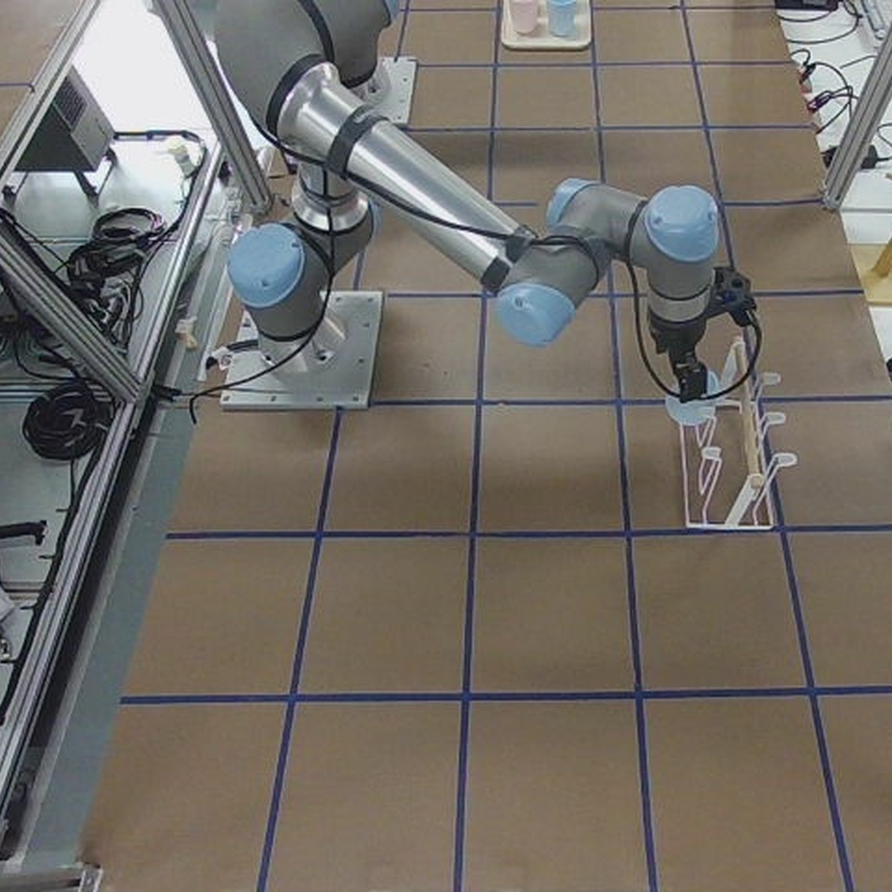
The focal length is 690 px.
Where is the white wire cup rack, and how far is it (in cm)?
(727, 467), 110.7 cm
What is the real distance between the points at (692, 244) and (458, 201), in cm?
24.8
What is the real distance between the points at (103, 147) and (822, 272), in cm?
234.1
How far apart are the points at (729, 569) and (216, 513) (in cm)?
79.6
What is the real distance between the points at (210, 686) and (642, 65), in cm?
157.2
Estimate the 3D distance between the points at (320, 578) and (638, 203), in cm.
69.9
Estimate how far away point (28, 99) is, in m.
1.557
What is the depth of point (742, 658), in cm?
96.2
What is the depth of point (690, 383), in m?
0.896
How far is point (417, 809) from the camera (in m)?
0.875
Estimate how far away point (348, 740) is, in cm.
91.5
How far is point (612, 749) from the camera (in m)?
0.908
